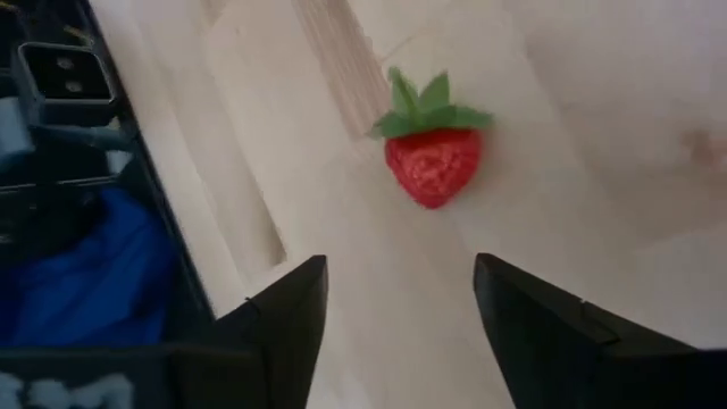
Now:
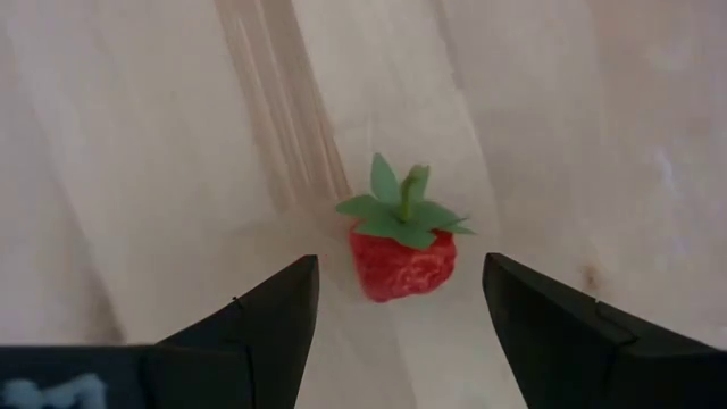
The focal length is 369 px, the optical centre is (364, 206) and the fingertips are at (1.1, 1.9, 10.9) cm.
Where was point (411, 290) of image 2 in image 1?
[427, 187]
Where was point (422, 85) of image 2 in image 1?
out of view
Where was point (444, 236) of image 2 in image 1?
[449, 133]
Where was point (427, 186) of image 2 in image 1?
[450, 92]
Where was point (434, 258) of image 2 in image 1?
[439, 155]
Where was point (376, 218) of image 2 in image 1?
[396, 129]
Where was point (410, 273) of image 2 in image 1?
[416, 170]
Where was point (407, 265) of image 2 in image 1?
[410, 163]
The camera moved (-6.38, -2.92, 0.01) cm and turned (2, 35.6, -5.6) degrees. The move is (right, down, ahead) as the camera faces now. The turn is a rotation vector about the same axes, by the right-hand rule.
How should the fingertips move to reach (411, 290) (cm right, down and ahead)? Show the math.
Match in image 1: (427, 187)
Lens distortion: small
With the camera's turn undone = (427, 187) rotated by (-2, -35.6, 5.6) degrees = (186, 194)
Parallax in x = 186 - 411 = -225 px
Pixels from centre = 186 - 364 = -178 px
Depth = (focal length × move right - pixels from centre × move ahead) / parallax = (369 × (-6.38) - (-178) × 0.01) / (-225) = (-2354.22 - (-1.78)) / (-225) = -2352.44 / (-225) = 10.5 cm
Right of the camera = (x - centre x) × depth / focal length = (411 - 364) × 10.5 / 369 = 1.3 cm
Down from the camera = (y - centre y) × depth / focal length = (290 - 206) × 10.5 / 369 = 2.4 cm
From the fingertips = (right, down, depth) - fingertips = (1.3, 2.4, 10.5) - (1.1, 1.9, 10.9) = (0.2, 0.5, -0.4) cm
Between the fingers? yes
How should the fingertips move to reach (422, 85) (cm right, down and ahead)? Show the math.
Match in image 1: out of view, so can't triangulate
Estimated depth ≈ 12.1 cm
Right of the camera = (x - centre x) × depth / focal length = (422 - 364) × 12.1 / 369 = 1.9 cm
Down from the camera = (y - centre y) × depth / focal length = (85 - 206) × 12.1 / 369 = -4.0 cm
From the fingertips = (right, down, depth) - fingertips = (1.9, -4.0, 12.1) - (1.1, 1.9, 10.9) = (0.8, -5.9, 1.2) cm
Between the fingers? no
